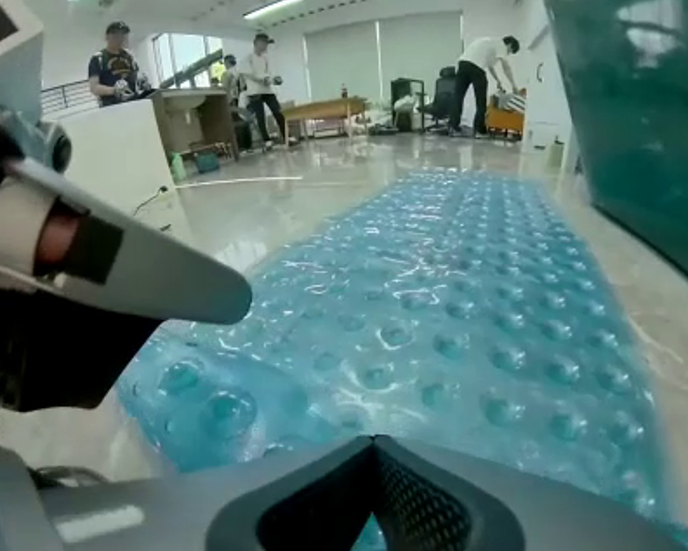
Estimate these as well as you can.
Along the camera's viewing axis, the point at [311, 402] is 15.6 cm out.
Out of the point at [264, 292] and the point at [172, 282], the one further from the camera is the point at [264, 292].
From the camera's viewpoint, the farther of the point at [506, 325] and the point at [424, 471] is the point at [506, 325].
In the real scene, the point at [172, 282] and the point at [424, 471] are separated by 10.8 cm, point to point.
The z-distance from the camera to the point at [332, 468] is 7.2 cm.
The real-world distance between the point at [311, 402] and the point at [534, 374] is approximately 15.2 cm.
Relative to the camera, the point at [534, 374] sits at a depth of 14.1 cm.
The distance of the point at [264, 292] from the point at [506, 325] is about 23.8 cm.
